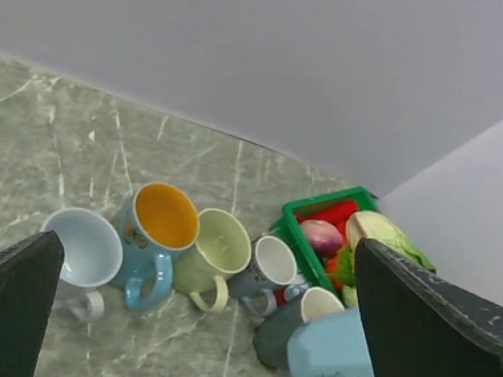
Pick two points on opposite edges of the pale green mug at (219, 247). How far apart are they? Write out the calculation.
Real span ≈ 11.7 cm
Endpoints: (193, 300), (234, 217)
Apparent span = √((234 - 193)² + (300 - 217)²) = 93 px
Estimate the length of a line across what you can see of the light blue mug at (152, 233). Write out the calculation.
Real span ≈ 13.2 cm
Endpoints: (125, 292), (174, 187)
Apparent span = √((174 - 125)² + (292 - 187)²) = 116 px
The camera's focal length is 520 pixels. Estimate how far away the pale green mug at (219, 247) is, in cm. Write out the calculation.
Depth = focal length · real span / apparent span = 520 · 11.7 / 93 = 65.4 cm
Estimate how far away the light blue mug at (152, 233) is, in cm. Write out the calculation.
Depth = focal length · real span / apparent span = 520 · 13.2 / 116 = 59.2 cm
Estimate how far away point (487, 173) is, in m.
0.93
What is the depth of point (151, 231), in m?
0.61
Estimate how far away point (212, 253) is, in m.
0.68
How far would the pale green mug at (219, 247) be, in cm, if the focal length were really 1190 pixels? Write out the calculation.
Depth = focal length · real span / apparent span = 1190 · 11.7 / 93 = 149.7 cm
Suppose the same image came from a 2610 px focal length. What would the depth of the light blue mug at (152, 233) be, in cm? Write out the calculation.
Depth = focal length · real span / apparent span = 2610 · 13.2 / 116 = 297.0 cm
